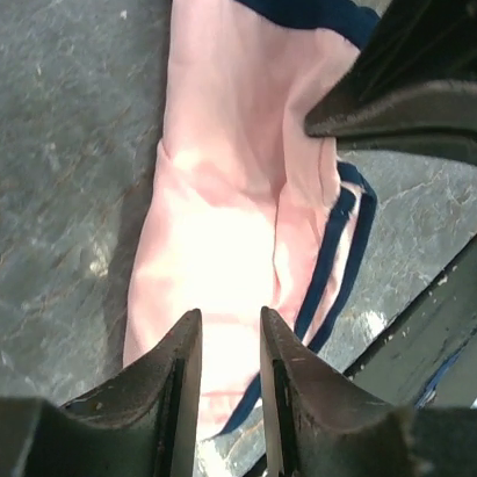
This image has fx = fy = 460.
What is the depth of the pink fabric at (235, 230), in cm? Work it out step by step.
Real size ≈ 20.0 cm
Endpoints: (204, 437), (268, 21)
Size in pixels = √((268 - 204)² + (437 - 21)²) = 421 px
Distance = focal length × real size / size in pixels = 460 × 20.0 / 421 = 21.9 cm
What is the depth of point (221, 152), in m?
0.201
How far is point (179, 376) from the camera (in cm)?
9.6
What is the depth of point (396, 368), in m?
0.306
